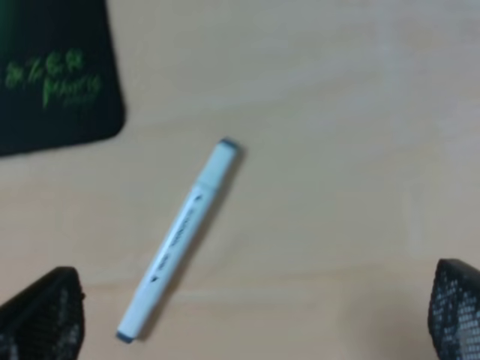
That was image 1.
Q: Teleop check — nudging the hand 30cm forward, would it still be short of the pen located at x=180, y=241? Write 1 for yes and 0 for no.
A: 0
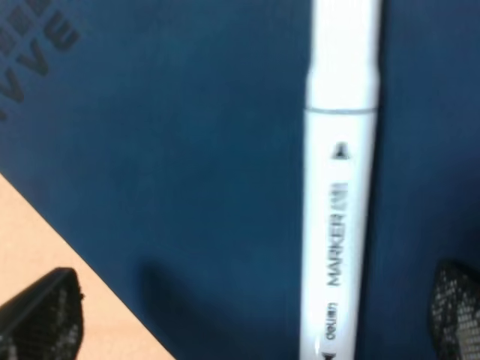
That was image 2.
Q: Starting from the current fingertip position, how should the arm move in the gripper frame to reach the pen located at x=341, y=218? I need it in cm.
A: right by 2.2 / up by 2.1 / forward by 0.5
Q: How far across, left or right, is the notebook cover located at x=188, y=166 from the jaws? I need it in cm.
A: left by 2.0
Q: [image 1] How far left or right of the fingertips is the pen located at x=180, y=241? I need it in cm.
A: left by 4.2
